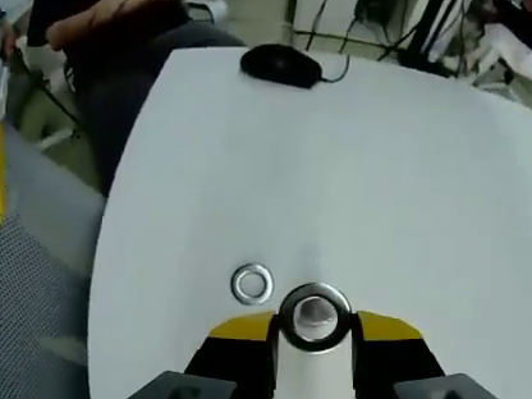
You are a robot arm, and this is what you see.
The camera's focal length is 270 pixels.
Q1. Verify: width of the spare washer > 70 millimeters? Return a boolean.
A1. false

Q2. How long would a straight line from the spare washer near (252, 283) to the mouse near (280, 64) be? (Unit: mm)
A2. 269 millimeters

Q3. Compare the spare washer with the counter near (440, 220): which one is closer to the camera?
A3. the spare washer

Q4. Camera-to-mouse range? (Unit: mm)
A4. 325 millimeters

